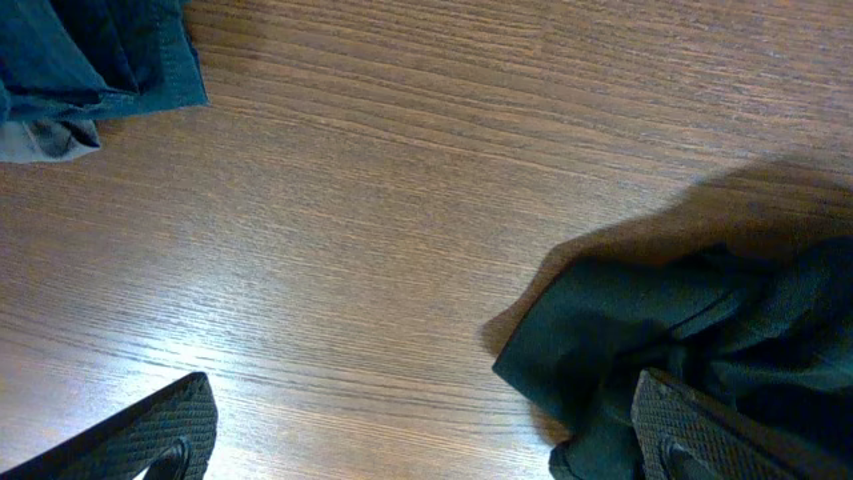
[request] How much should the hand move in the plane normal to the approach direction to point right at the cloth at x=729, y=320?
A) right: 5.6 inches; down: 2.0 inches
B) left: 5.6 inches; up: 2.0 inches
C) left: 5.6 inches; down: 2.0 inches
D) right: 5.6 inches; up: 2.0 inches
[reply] A) right: 5.6 inches; down: 2.0 inches
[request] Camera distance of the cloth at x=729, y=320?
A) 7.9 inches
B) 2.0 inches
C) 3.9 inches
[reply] A) 7.9 inches
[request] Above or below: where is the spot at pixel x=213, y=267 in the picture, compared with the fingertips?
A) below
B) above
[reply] B) above
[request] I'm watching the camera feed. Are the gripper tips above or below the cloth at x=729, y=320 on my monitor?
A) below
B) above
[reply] A) below
